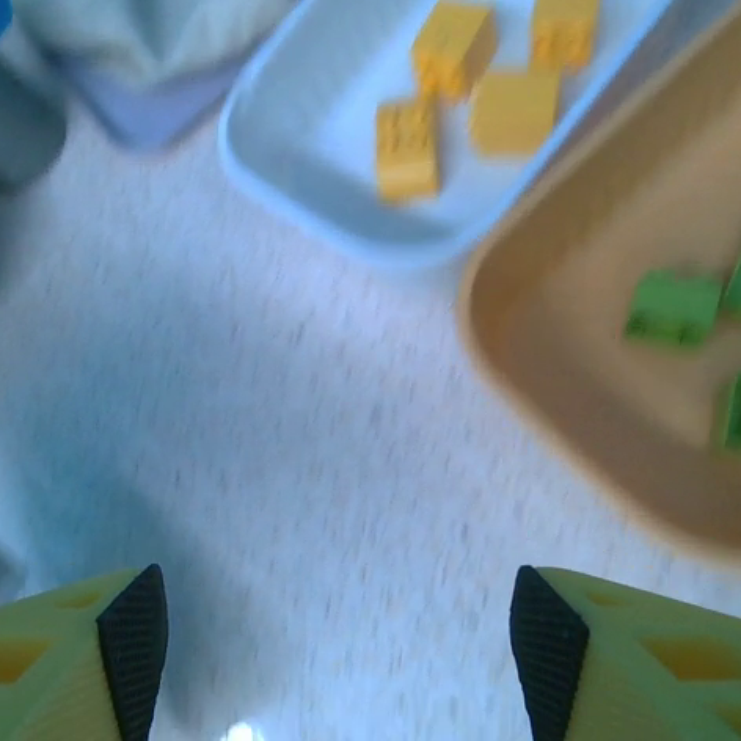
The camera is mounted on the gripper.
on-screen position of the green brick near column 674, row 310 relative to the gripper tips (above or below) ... Above.
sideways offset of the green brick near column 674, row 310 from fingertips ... Right by 0.14 metres.
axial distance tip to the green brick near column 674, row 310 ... 0.17 metres.
